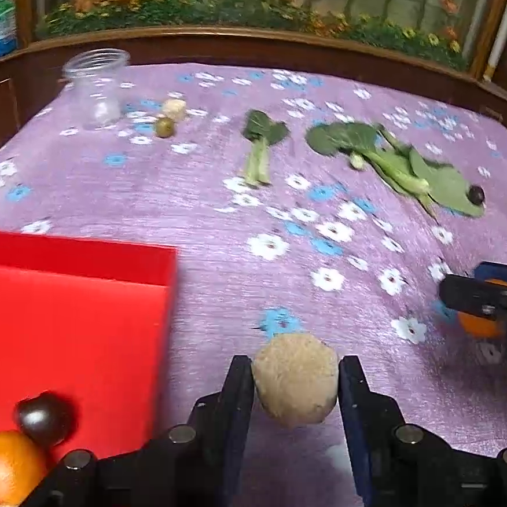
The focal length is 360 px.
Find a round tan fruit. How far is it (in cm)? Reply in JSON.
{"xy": [294, 387], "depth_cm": 10.8}
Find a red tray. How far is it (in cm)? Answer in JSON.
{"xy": [37, 254], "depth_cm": 18.3}
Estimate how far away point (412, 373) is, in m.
0.202
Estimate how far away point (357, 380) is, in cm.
10.2
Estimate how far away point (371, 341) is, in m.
0.214
